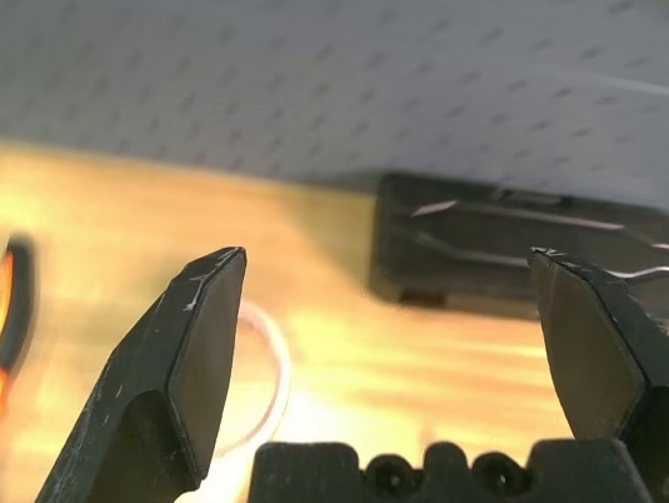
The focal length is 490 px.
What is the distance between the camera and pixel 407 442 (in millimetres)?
261

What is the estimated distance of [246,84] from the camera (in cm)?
26.6

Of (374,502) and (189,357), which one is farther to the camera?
(189,357)

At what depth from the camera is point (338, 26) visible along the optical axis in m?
0.229

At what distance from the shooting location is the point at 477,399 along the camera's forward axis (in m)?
0.276

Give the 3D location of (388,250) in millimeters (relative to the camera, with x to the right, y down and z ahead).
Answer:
(31, 0, 281)

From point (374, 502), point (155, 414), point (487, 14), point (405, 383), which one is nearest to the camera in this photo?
point (374, 502)

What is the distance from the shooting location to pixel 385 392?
0.273m

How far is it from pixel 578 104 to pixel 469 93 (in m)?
0.058

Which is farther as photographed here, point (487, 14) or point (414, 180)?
point (414, 180)

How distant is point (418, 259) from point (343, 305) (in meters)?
0.052

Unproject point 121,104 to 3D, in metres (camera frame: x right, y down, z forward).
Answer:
(-0.123, -0.086, 0.288)

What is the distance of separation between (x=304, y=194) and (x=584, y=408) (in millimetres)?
255

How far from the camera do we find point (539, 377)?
28.6cm

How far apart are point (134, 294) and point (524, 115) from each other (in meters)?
0.239

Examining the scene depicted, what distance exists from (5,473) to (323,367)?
0.157m

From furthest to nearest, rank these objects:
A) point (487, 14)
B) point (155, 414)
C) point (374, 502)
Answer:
point (487, 14), point (155, 414), point (374, 502)

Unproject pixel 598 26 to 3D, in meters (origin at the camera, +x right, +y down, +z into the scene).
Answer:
(0.119, -0.101, 0.216)

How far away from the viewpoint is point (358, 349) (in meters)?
0.283

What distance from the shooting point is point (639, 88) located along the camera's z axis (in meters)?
0.241

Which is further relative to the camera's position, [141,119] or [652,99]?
[141,119]

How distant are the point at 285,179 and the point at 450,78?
5.12 inches

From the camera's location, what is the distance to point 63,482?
0.212 feet
